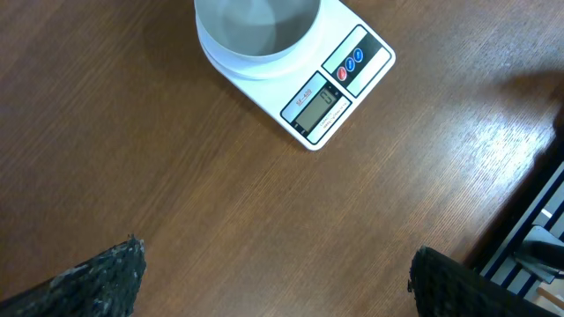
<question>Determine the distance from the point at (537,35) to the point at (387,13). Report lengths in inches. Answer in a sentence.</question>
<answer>The vector from the point at (537,35) to the point at (387,13) has a length of 7.3 inches.</answer>
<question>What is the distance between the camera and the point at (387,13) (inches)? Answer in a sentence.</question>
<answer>From the look of it, the point at (387,13) is 13.8 inches from the camera.</answer>
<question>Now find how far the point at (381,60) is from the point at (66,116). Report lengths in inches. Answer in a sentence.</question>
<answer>The real-world distance between the point at (66,116) and the point at (381,60) is approximately 15.3 inches.</answer>
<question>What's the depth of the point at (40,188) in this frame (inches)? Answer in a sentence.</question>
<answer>The camera sees the point at (40,188) at a depth of 13.7 inches.</answer>
